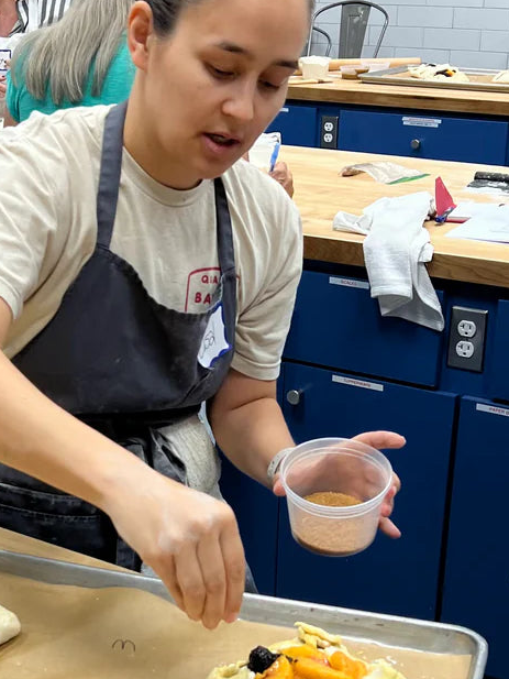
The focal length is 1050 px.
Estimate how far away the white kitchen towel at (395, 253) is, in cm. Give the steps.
Edge pixels: (426, 192), (426, 328)
Real size ≈ 30.4 cm
Apparent size = 328 − 192 = 136 px
Distance = focal length × real size / apparent size = 1050 × 30.4 / 136 = 234.7 cm
